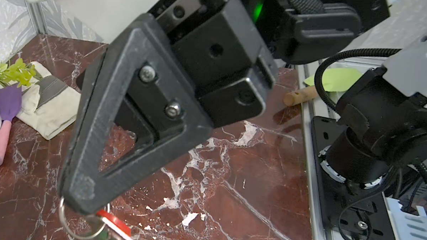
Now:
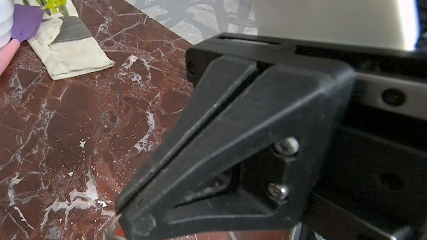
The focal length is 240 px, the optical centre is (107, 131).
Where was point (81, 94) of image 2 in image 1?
hidden
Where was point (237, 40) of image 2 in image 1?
moved
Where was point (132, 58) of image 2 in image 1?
hidden
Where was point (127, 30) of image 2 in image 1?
hidden
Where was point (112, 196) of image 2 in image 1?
[133, 220]
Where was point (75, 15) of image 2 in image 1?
[48, 74]
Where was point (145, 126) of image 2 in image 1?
hidden
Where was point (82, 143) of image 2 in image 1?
hidden
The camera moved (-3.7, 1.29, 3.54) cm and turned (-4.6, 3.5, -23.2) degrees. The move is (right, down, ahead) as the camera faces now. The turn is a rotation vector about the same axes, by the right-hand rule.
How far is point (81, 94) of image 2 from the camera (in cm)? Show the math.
Match in image 1: hidden, so can't triangulate
Depth by eye: about 42.2 cm
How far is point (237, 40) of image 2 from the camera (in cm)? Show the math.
Match in image 1: it moved, so can't triangulate
Depth by eye: about 12.1 cm
